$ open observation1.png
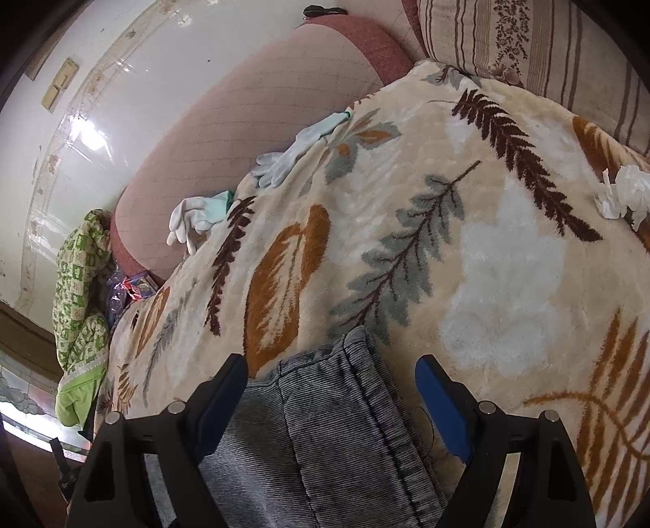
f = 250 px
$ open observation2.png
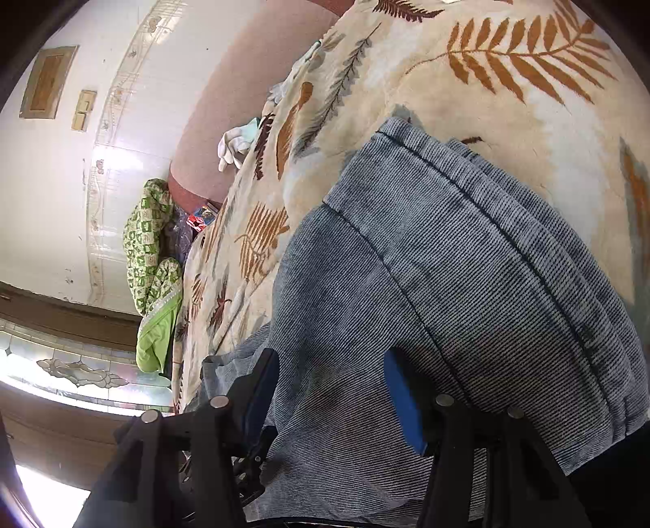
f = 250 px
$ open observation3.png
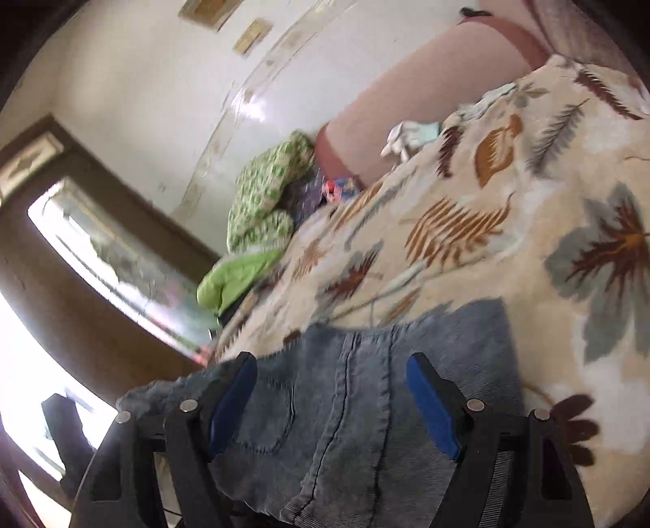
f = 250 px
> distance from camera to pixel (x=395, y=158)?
56.8 cm
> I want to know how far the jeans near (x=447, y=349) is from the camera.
15.7 cm
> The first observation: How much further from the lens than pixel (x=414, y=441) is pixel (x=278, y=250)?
14.9 cm
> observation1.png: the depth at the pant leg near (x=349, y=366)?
14.4 cm
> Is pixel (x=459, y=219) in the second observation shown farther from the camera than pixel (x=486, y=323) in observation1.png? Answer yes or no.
No
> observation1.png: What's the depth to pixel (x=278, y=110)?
34.7 cm
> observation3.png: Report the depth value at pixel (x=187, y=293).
113.6 cm
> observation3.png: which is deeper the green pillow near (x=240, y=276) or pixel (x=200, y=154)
Pixel (x=200, y=154)
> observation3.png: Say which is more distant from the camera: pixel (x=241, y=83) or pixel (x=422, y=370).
Pixel (x=241, y=83)
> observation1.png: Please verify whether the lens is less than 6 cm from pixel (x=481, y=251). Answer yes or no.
No
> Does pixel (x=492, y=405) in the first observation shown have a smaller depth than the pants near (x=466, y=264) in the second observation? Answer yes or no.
Yes
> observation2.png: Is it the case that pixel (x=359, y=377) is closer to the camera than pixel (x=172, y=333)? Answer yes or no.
Yes
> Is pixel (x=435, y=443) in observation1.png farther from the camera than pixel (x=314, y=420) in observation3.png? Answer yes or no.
No
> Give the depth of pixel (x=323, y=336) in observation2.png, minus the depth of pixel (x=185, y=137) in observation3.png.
-76.1 cm
